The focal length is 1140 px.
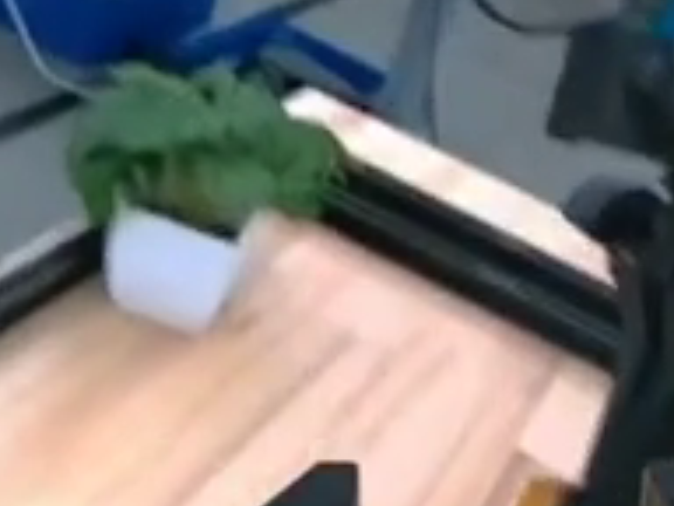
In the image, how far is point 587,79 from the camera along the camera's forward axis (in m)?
0.306

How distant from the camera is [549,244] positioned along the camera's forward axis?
82.4 cm

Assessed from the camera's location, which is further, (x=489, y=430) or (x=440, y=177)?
(x=440, y=177)

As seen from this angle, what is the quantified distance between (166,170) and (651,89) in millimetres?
320

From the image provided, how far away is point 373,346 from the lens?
66.2cm

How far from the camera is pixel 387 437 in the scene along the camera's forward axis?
0.596 m

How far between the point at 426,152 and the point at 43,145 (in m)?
1.665

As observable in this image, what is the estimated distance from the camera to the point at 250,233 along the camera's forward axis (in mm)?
586

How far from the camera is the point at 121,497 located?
508 mm

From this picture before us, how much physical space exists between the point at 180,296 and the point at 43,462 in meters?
0.125

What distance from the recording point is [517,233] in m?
0.824

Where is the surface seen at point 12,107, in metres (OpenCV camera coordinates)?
(-0.690, -0.308, 2.499)

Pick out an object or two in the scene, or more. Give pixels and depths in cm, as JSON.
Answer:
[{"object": "potted plant", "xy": [191, 173], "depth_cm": 55.4}]

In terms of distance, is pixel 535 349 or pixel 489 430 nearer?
pixel 489 430

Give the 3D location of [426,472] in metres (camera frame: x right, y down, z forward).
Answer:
(0.047, 0.113, 0.579)

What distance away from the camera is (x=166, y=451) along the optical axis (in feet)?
1.772

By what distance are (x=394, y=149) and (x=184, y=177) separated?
13.60 inches
